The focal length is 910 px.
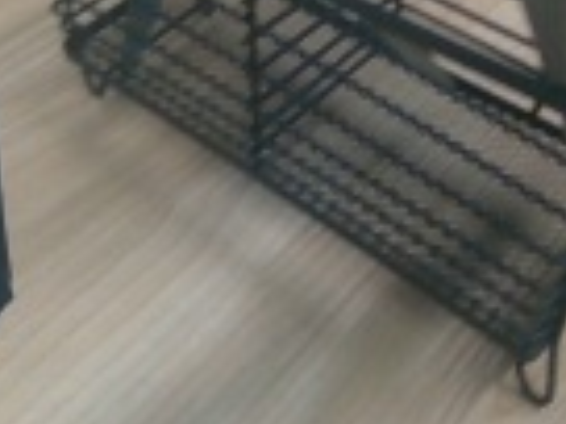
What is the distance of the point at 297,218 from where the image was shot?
0.32 meters

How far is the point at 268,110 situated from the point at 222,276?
75 mm

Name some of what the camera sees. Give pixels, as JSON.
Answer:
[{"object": "basket", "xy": [380, 81]}]

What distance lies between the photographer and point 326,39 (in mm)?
373

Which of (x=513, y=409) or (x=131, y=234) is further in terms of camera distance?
(x=131, y=234)

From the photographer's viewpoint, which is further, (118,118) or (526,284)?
(118,118)

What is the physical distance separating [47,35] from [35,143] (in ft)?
0.20

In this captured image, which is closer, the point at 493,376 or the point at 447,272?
the point at 493,376

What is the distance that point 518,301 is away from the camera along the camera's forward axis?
29.7cm

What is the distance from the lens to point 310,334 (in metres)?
0.29

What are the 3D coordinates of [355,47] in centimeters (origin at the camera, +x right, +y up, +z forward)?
(3.0, 6.7, 36.2)

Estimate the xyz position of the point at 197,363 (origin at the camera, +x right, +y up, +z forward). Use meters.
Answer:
(-0.026, -0.046, 0.288)

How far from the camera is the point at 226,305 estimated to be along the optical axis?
0.30 m

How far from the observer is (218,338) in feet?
0.96

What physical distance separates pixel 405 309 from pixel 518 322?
0.119 feet

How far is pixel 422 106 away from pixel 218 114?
3.12 inches

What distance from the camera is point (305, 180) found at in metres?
0.33

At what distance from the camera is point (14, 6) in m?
0.39
